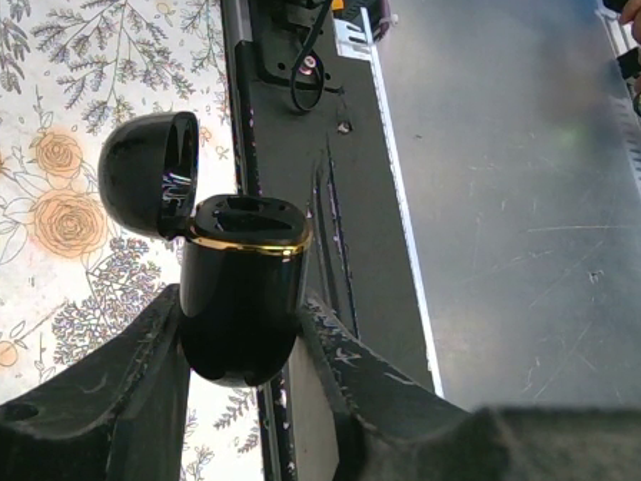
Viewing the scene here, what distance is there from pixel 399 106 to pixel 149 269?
10.33 inches

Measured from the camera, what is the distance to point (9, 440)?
0.04m

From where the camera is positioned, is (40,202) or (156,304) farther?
(40,202)

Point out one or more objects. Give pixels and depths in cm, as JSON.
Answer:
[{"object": "glossy black charging case", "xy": [243, 302], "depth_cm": 10.5}, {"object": "lid", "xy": [149, 172], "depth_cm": 9.9}]

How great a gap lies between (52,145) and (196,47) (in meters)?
0.13

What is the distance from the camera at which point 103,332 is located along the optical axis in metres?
0.32

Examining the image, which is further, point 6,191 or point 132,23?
point 132,23

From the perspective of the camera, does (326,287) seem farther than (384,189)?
No

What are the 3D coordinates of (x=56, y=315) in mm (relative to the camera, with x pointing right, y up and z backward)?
(-138, -39, -308)

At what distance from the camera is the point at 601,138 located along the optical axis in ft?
2.21

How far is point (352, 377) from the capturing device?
9.1 centimetres

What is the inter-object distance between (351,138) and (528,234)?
0.626 ft

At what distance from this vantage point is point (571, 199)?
607 mm

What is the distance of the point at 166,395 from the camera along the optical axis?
0.317 feet

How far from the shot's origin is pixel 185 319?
0.372 feet

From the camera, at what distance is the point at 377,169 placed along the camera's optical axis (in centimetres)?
47.0

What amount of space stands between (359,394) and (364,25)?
48.0 centimetres

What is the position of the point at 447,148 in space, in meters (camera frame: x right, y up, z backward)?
(0.103, 0.077, -0.525)
